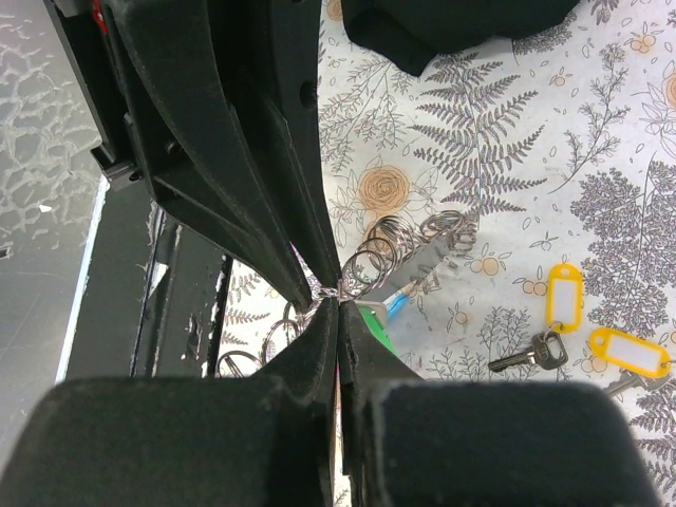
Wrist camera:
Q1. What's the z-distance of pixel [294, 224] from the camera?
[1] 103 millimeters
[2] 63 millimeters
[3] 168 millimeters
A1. [3]

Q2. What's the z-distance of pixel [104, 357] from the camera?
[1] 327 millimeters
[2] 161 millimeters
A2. [1]

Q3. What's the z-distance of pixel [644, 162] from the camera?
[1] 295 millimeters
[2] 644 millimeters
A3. [1]

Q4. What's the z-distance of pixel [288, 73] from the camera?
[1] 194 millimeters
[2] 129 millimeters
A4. [2]

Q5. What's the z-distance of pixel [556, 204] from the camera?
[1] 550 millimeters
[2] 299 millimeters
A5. [2]

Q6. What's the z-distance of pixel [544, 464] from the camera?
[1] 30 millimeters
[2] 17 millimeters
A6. [1]

